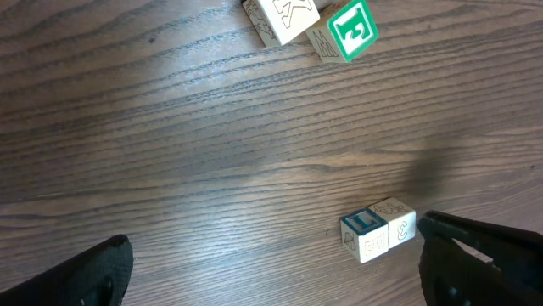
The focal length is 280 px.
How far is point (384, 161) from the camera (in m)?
0.25
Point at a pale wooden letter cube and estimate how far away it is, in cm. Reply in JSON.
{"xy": [393, 211], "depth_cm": 25.5}
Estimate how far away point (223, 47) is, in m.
0.17
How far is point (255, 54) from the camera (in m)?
0.18
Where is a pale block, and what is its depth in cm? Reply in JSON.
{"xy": [344, 33], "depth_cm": 16.8}
